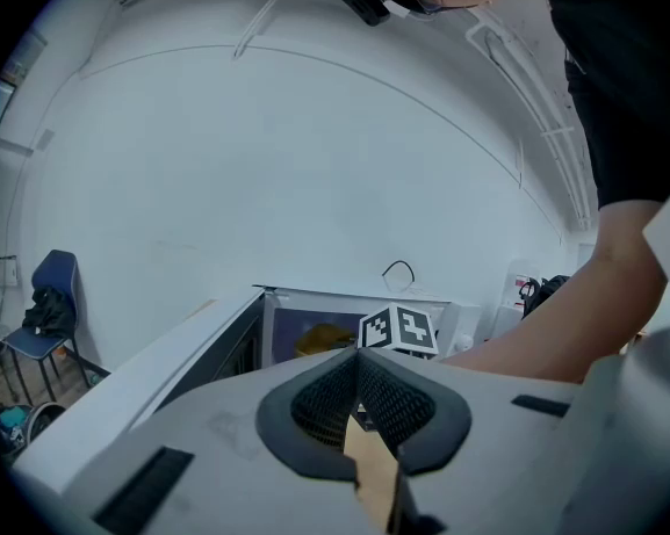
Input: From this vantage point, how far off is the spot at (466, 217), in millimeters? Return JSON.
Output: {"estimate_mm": 952}
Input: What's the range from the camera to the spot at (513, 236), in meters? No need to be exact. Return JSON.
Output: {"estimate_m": 1.14}
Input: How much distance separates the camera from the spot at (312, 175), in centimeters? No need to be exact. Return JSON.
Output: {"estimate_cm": 72}
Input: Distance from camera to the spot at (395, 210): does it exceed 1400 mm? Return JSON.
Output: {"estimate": false}
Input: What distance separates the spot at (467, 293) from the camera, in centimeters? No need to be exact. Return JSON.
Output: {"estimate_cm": 106}
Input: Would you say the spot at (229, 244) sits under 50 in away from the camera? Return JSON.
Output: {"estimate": true}
